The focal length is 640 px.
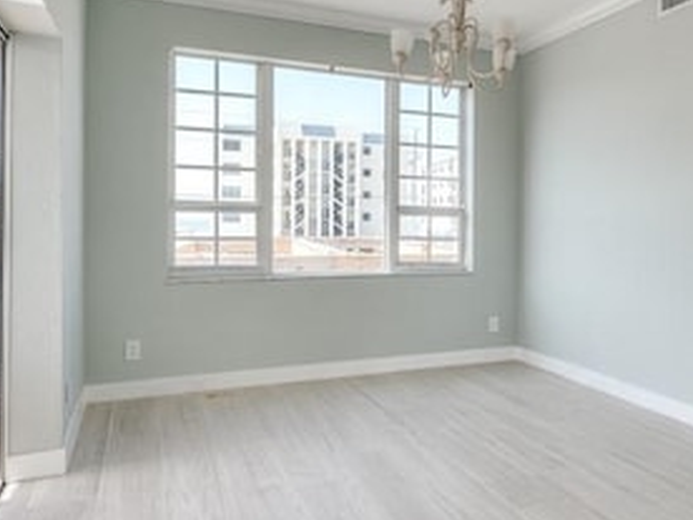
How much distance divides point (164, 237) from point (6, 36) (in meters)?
1.80

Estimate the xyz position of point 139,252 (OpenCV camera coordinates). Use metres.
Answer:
(-1.31, -0.07, 4.74)

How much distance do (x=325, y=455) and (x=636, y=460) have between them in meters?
1.59

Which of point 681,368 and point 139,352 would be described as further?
point 139,352

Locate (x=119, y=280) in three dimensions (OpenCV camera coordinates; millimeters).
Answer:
(-1423, 113, 4715)

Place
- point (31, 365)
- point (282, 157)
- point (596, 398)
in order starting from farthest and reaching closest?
1. point (282, 157)
2. point (596, 398)
3. point (31, 365)

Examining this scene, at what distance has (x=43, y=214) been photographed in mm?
3264

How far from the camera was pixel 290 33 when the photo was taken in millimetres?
4869

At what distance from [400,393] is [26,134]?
2.68 meters

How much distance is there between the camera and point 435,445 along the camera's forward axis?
3.50 metres

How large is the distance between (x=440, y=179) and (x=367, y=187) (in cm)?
64

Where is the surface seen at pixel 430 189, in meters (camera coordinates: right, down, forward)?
(0.74, -0.60, 5.34)

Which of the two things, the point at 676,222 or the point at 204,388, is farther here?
the point at 204,388

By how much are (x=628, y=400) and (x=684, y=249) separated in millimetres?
1134

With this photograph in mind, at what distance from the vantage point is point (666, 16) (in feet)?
12.0

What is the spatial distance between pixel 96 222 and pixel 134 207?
0.24 metres

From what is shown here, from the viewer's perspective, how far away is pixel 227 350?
4.89m

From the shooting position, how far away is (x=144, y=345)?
4764 millimetres

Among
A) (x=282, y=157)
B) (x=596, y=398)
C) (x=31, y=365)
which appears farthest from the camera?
(x=282, y=157)

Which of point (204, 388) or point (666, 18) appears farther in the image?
point (204, 388)

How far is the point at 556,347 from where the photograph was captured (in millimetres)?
4953

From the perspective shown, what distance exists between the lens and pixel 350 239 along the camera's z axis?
5173 mm

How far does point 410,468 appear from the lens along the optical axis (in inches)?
126
